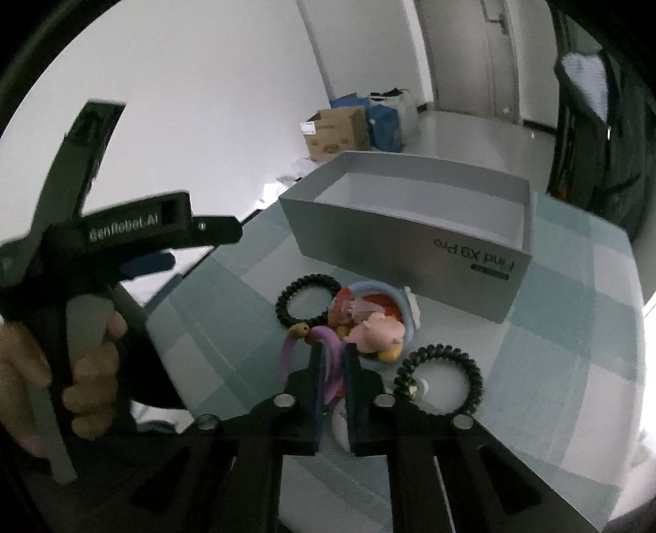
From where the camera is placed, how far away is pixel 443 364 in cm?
13.7

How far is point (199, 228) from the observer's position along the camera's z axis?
121 mm

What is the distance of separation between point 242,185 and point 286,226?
2.878 feet

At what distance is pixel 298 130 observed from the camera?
1059 mm

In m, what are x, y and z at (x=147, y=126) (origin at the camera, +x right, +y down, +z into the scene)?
(-0.661, -0.558, 0.575)

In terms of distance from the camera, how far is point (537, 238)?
0.589 ft

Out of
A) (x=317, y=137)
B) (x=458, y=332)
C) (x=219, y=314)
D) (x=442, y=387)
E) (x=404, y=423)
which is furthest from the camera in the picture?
(x=317, y=137)

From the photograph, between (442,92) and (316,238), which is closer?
(316,238)

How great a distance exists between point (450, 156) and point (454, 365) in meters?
1.42

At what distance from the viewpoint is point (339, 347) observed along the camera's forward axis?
117 millimetres

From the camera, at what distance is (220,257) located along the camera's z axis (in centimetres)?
26.5

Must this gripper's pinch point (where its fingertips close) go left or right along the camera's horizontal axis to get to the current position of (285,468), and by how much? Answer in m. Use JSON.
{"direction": "left", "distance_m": 0.029}

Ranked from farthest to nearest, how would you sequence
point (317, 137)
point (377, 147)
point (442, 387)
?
point (377, 147) > point (317, 137) > point (442, 387)

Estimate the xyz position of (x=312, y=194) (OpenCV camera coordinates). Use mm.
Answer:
(-20, -82, 220)

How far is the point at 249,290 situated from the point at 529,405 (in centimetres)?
23.2

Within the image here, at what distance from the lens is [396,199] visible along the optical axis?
237 millimetres

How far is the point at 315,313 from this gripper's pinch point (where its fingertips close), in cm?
6.1

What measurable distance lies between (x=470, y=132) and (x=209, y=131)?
5.514 feet

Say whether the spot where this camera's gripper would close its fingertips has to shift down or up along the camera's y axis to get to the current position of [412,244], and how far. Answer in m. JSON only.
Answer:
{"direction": "up", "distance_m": 0.060}

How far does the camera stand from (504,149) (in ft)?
3.81

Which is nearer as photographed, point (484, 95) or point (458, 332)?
point (458, 332)

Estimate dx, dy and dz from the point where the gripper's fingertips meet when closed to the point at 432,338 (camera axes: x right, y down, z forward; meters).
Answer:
(0.061, -0.002, 0.022)

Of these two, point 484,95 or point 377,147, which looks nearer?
point 377,147

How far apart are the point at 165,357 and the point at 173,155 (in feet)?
2.88

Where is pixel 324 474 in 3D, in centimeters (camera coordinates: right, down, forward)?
(-0.6, 10.3, 11.0)

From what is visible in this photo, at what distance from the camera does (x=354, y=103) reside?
1042 millimetres

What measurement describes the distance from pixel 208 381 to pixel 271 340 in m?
0.06
